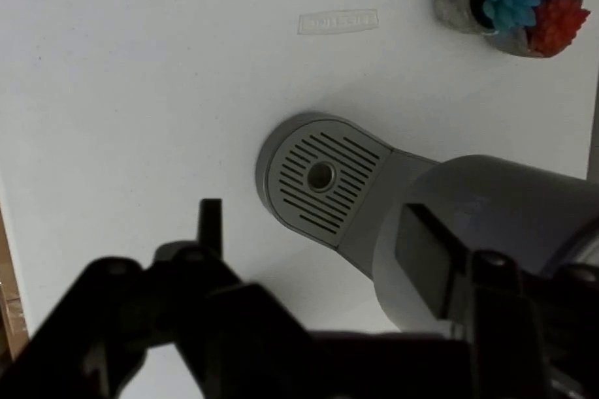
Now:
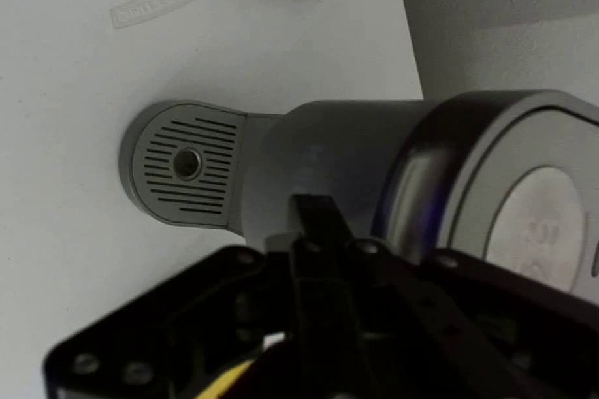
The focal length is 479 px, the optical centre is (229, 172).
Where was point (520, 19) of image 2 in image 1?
out of view
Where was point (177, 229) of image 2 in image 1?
[290, 234]
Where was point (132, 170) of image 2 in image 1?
[270, 166]
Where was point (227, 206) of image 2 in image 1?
[344, 229]
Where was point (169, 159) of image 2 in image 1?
[306, 167]
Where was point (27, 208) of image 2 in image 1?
[170, 168]
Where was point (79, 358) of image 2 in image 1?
on the gripper
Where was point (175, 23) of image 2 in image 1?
[354, 44]
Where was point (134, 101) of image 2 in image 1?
[291, 104]
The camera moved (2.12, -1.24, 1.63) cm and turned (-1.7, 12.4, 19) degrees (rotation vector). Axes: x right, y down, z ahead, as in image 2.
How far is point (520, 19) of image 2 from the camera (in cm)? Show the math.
Same point in image 1: out of view, so can't triangulate
Depth ≈ 67.5 cm
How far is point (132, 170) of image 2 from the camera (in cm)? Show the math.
Same point in image 1: (270, 166)
Lens distortion: small
Without the rotation = (270, 166) rotated by (1.7, -12.4, -19) degrees = (161, 156)
Disparity in x = 161 − 132 = 29 px
Pixels from centre = 161 − 229 = -68 px
Depth = (focal length × move right − pixels from centre × move ahead) / disparity = (479 × 2.12 − (-68) × 1.63) / 29 = (1015.48 − (-110.84)) / 29 = 1126.32 / 29 = 38.8 cm
